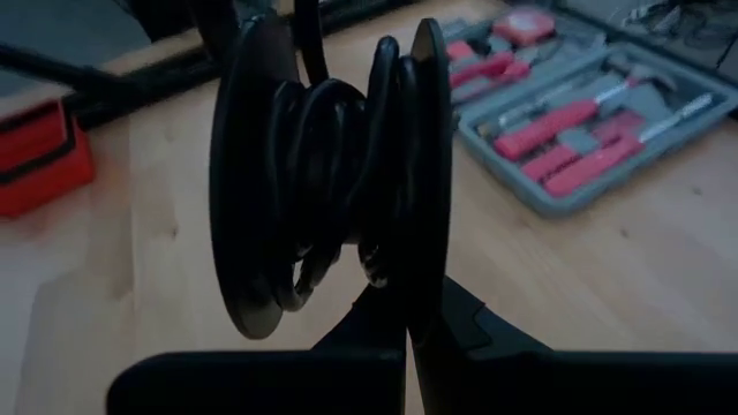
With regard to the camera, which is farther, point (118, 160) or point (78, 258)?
point (118, 160)

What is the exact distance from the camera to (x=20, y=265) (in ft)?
1.131

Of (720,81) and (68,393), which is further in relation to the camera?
(720,81)

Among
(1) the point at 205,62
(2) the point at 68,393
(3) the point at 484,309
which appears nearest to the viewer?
(3) the point at 484,309

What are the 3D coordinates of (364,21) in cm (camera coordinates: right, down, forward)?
(-1.1, -27.1, 53.7)

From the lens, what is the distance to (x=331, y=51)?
0.499m

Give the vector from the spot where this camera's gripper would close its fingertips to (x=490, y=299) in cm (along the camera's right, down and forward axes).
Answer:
(7.1, 4.4, 14.8)

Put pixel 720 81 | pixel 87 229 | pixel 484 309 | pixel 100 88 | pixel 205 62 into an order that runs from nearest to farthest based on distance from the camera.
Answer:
pixel 484 309, pixel 720 81, pixel 87 229, pixel 100 88, pixel 205 62

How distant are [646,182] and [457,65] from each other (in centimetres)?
21.3

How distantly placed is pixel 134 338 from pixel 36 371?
0.074 meters

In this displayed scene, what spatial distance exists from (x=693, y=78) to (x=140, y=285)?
50.5 centimetres

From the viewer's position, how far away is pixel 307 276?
96 mm

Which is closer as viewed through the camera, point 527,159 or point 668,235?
point 668,235

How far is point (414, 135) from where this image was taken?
76 mm

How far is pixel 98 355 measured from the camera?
0.276 m

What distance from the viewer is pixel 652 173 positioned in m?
0.300

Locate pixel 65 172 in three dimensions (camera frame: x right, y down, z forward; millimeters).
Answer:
(-320, -38, 385)

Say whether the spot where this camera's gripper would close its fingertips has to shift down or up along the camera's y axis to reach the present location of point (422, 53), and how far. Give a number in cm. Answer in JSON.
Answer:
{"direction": "up", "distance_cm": 5.2}

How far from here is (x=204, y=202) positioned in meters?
0.360

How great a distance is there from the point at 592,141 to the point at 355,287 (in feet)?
0.743

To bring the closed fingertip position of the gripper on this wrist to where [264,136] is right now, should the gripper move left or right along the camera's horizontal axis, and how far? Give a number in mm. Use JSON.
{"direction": "left", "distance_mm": 35}

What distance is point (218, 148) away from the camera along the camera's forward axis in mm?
76

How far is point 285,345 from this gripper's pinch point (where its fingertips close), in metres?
0.183

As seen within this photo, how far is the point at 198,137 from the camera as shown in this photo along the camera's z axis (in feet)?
1.394

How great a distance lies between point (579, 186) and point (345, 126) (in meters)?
0.246

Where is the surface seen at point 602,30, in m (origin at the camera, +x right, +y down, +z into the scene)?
(0.246, -0.191, 0.397)

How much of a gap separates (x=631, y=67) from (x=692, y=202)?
149 millimetres
